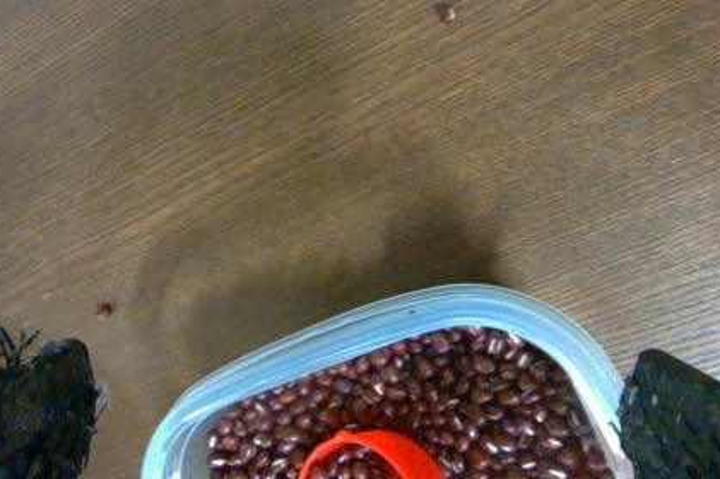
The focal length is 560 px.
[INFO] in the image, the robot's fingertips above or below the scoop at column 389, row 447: above
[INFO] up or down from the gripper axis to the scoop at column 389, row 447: down
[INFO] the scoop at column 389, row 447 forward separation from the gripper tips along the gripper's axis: 6.2 centimeters
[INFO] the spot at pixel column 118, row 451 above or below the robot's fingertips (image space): below
